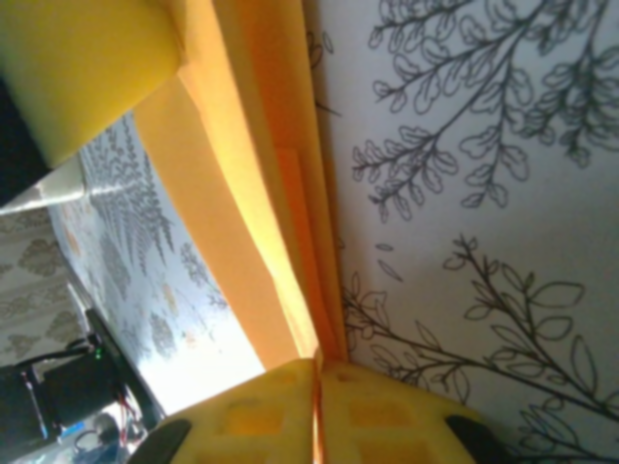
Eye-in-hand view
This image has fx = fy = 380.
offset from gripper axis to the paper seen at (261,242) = 1.3 cm to the left, then 3.1 cm up
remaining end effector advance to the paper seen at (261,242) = 1.3 cm
